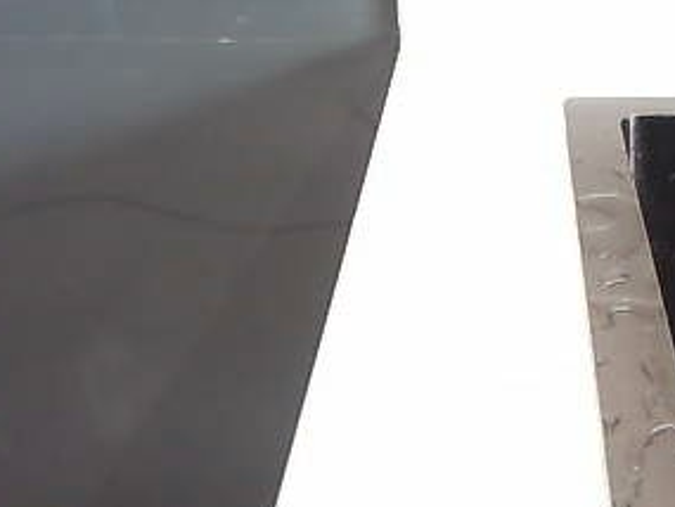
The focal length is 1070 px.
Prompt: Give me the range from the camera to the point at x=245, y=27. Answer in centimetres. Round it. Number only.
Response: 63

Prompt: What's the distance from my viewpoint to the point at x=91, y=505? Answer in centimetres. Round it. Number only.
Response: 82

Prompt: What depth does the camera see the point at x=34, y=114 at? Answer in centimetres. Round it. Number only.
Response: 68

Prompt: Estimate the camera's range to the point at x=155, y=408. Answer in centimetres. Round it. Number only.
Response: 77

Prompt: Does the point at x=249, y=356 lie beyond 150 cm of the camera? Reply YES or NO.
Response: NO

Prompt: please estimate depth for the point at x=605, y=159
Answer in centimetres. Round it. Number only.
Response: 43

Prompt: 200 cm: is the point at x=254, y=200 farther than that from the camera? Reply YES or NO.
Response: NO

